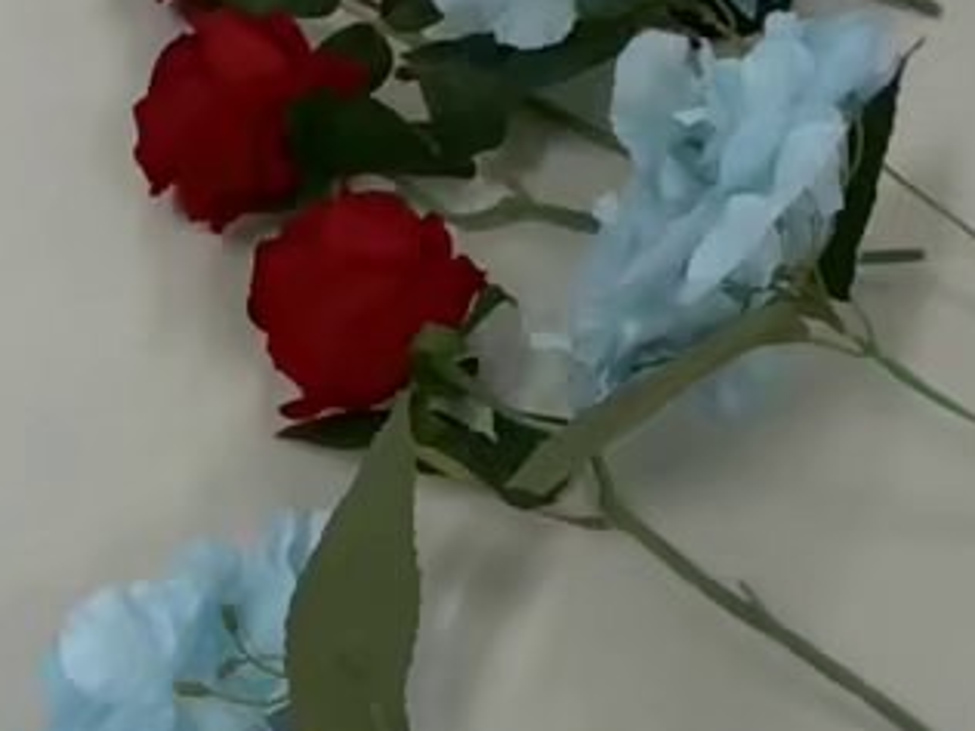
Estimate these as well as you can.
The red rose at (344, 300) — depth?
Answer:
38.7 centimetres
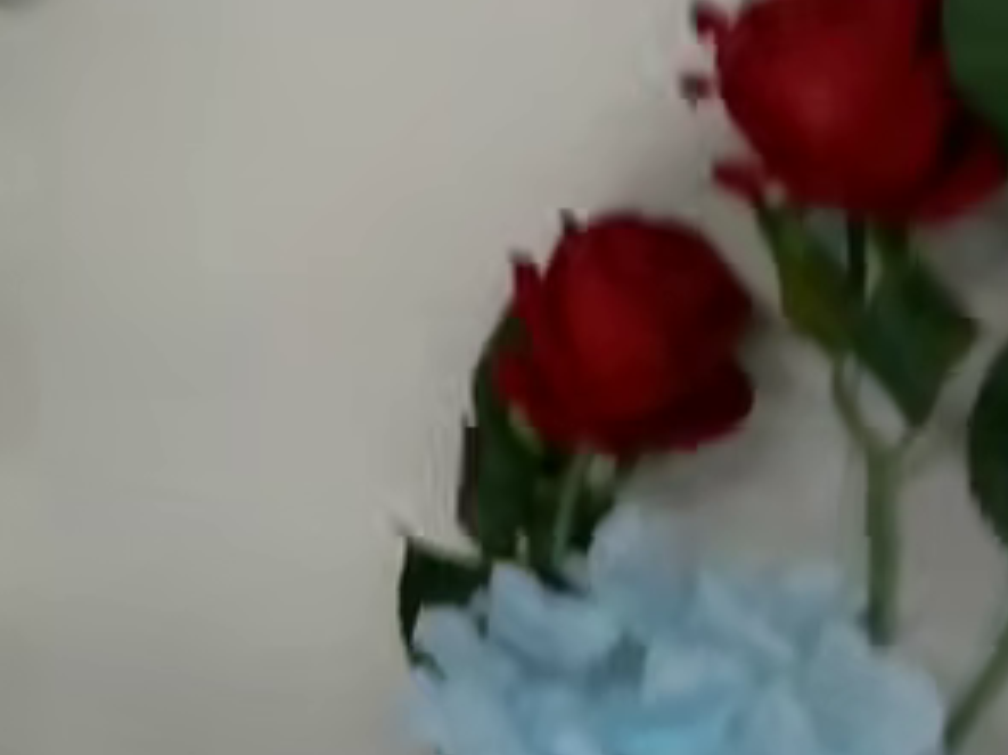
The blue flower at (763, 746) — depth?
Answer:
34.7 centimetres
